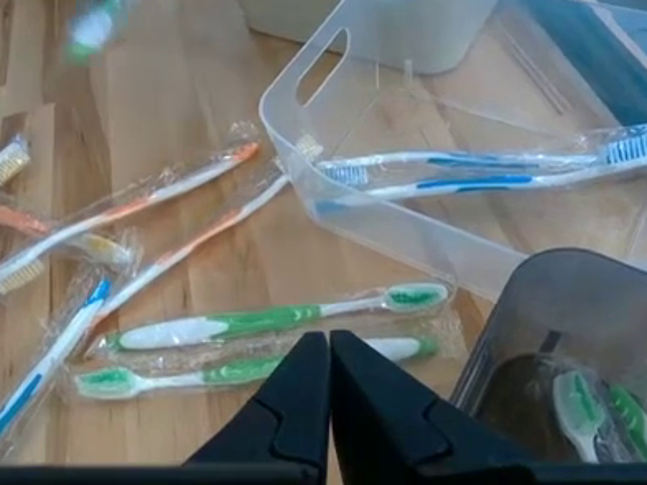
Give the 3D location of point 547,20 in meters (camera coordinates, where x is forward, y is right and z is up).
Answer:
(0.323, 0.130, 0.129)

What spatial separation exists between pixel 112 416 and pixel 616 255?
272 mm

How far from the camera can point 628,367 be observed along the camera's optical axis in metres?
0.246

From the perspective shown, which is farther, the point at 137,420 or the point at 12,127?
the point at 12,127

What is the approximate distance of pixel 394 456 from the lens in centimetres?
6.3

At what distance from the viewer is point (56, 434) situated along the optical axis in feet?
0.857

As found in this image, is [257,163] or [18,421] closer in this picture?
[18,421]

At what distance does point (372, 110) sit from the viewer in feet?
1.188

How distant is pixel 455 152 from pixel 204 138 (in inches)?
6.53

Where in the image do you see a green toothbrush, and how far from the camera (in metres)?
(577, 408), 0.238 metres

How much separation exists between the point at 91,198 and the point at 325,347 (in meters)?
0.300

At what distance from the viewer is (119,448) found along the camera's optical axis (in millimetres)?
255

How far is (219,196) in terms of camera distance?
33.6 centimetres

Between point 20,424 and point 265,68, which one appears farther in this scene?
point 265,68

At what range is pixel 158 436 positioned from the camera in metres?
0.256

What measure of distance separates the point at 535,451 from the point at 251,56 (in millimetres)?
324

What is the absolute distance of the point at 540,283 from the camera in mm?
216

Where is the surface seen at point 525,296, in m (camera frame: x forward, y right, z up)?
(0.222, 0.082, -0.022)
